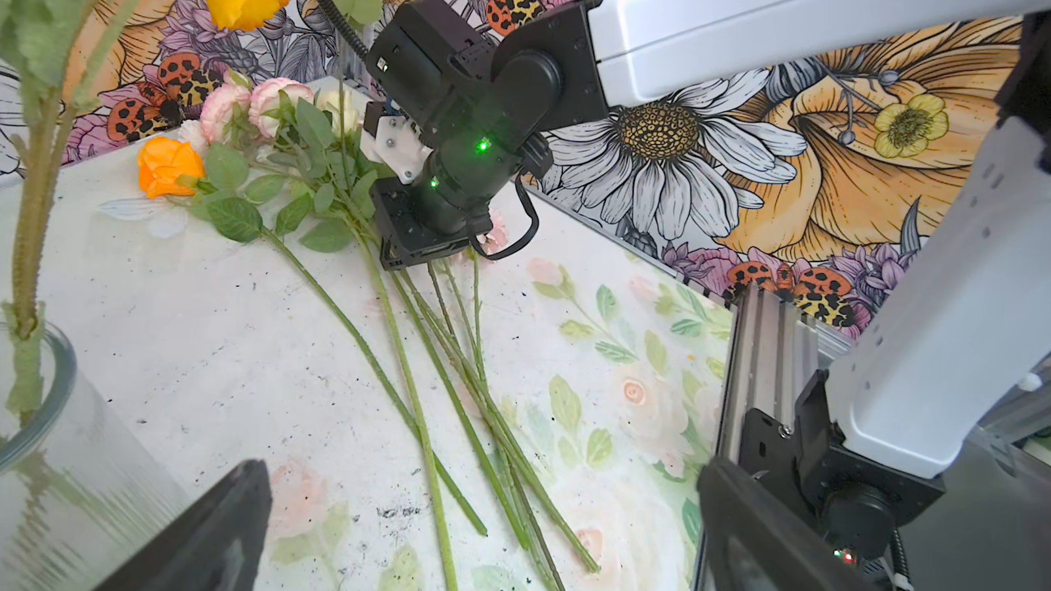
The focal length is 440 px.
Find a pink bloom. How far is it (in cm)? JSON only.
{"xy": [229, 95], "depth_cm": 51.3}
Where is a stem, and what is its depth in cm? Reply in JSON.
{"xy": [268, 234], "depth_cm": 46.5}
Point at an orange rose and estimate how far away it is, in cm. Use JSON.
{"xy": [168, 158], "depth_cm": 45.7}
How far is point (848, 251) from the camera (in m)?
0.544
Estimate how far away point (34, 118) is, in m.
0.130
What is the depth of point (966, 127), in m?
0.440
